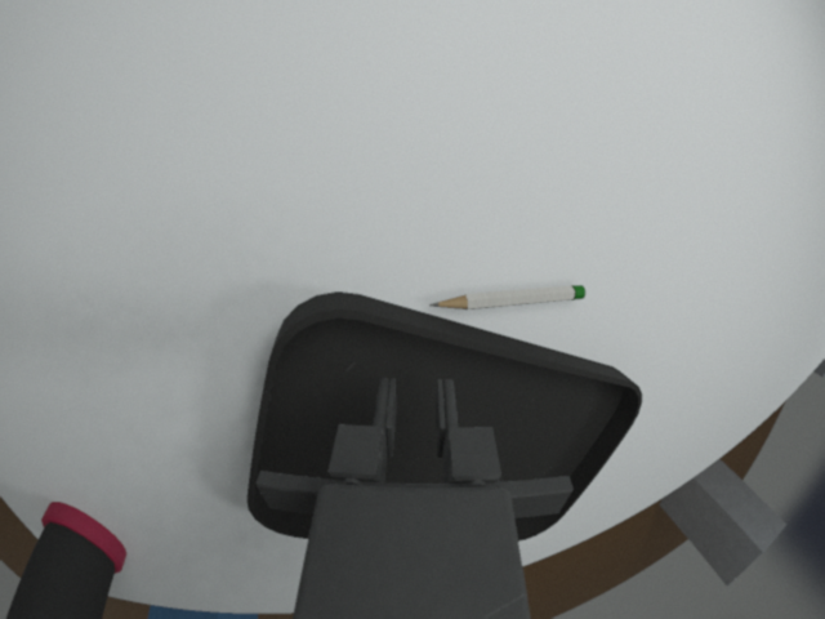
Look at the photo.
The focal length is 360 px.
Input: To point my fingers straight at the pencil, up or down in my image?
Output: As shown by the wrist cam, the gripper reaches the pencil in aim by moving up.
Input: Should the hand be moved left or right to match up with the tray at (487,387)?
Output: Measured against the claw, the tray lies right.
Input: How much should the hand move up or down, in its own frame, to line up with the surface at (411,263)?
Output: In gripper coordinates, the vertical delta from the gripper's pointing axis to the surface at (411,263) is 0.038 m up.
Input: Estimate how much forward motion is left before the fingertips draw level with the tray.
Output: The fingertips would draw level with the tray after a forward move of 0.039 m.
